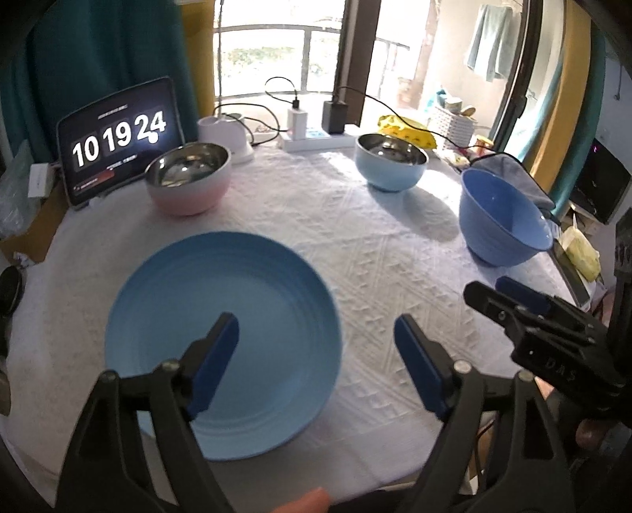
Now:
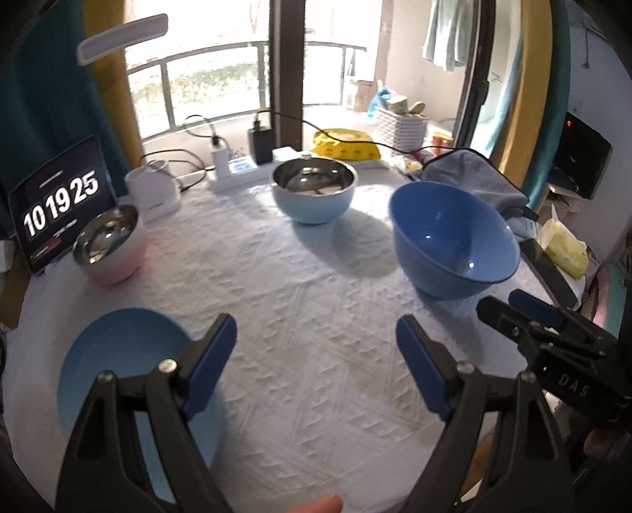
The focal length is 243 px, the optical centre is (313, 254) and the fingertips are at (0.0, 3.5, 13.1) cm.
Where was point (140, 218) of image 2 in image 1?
[229, 156]
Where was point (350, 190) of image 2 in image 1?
[423, 167]
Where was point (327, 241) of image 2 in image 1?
[399, 206]
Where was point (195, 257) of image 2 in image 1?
[279, 201]
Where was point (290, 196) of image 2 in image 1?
[378, 160]
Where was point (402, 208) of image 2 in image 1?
[470, 186]
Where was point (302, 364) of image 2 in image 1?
[392, 300]
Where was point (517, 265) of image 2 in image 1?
[551, 243]
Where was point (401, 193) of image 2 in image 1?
[468, 175]
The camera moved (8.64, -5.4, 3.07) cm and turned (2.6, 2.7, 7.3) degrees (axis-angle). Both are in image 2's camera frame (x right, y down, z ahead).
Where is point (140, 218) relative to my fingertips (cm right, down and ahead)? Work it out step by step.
In image 1: (229, 156)
Lens distortion: too large to triangulate
Depth by eye ~ 25.0 cm
Right of the camera ~ -22.2 cm
Down from the camera ~ -4.6 cm
From the fingertips = (right, down, depth) - fingertips = (-22.2, -4.6, 25.0) - (0.0, 3.5, 13.1) = (-22.2, -8.1, 11.9) cm
Between the fingers? no
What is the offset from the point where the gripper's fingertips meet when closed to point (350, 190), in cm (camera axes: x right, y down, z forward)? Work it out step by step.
In image 1: (423, 167)
Lens distortion: too large to triangulate
Depth by eye ~ 30.1 cm
Right of the camera ~ 4.7 cm
Down from the camera ~ -8.2 cm
From the fingertips = (right, down, depth) - fingertips = (4.7, -8.2, 30.1) - (0.0, 3.5, 13.1) = (4.7, -11.7, 17.0) cm
Between the fingers? no
